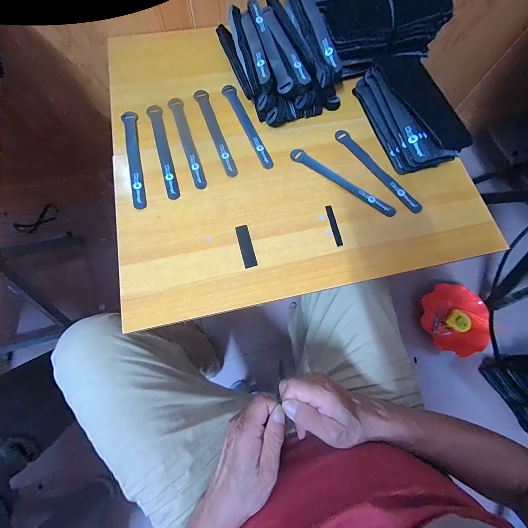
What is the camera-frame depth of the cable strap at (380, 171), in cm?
42.0
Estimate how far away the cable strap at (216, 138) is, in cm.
43.1
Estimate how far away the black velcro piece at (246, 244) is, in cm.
37.6
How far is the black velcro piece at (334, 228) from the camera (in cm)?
38.8
